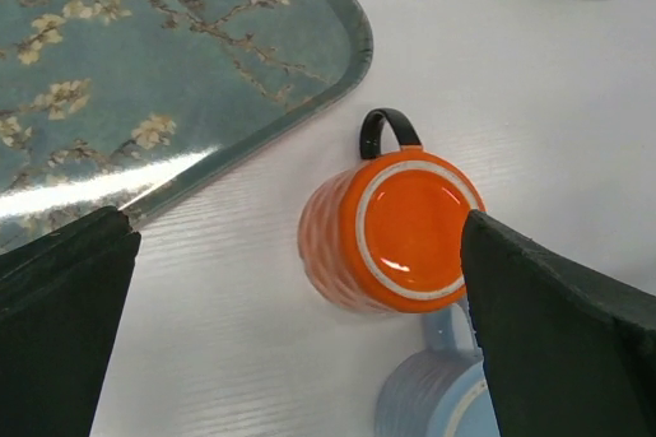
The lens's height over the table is 33.8 cm.
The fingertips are 19.2 cm off the table.
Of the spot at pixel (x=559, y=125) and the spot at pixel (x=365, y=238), the spot at pixel (x=365, y=238) is higher.
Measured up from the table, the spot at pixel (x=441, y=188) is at 8.2 cm.
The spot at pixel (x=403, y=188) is 8.2 cm above the table.
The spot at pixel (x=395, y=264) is 8.2 cm above the table.
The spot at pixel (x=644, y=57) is 0.0 cm above the table.
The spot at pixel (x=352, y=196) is 8.2 cm above the table.
